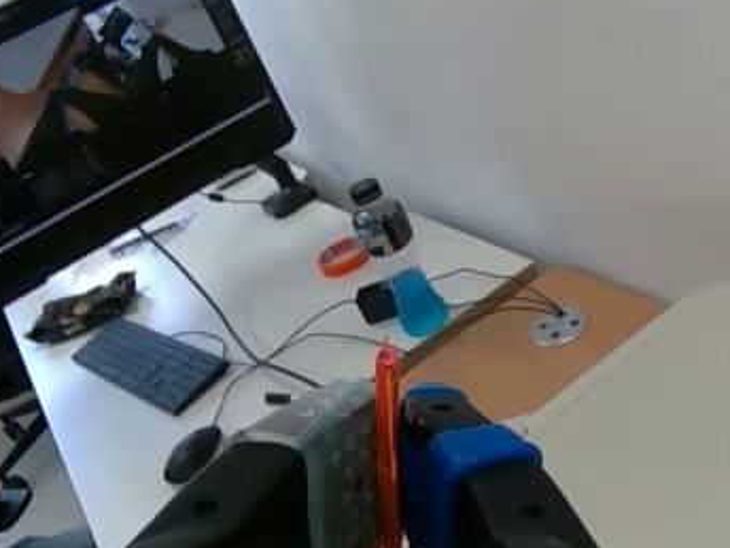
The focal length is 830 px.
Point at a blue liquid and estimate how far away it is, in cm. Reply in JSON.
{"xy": [421, 304], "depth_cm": 115.1}
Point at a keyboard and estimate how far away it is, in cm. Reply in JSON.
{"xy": [166, 372], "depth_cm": 130.9}
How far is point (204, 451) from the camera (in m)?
1.104
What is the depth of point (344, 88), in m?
1.405
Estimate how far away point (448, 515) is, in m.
0.104
